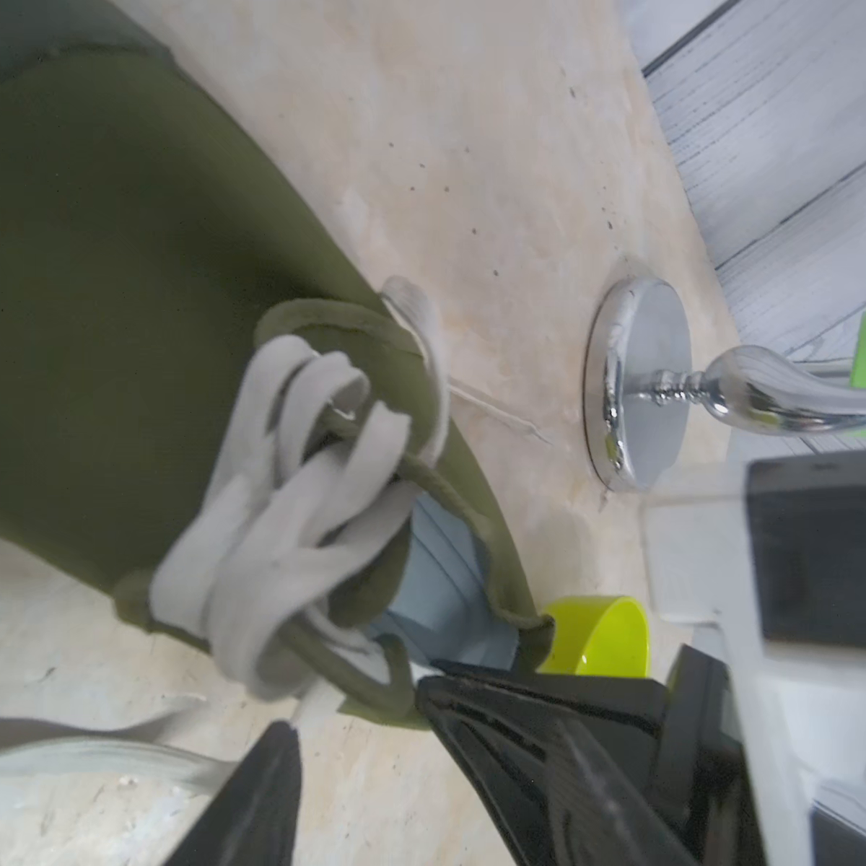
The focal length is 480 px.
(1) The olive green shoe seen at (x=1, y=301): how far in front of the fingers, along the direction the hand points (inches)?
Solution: 1.7 inches.
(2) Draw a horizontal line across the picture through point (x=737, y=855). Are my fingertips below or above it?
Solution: Above.
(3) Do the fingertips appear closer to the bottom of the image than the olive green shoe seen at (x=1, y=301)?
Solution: Yes.
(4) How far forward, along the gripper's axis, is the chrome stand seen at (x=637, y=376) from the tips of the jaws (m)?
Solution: 0.259 meters.
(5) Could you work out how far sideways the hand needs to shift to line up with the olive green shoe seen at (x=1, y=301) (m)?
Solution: 0.086 meters to the left.
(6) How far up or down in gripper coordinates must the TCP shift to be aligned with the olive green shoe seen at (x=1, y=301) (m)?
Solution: 0.068 meters up.
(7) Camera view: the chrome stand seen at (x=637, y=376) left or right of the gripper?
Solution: Right.
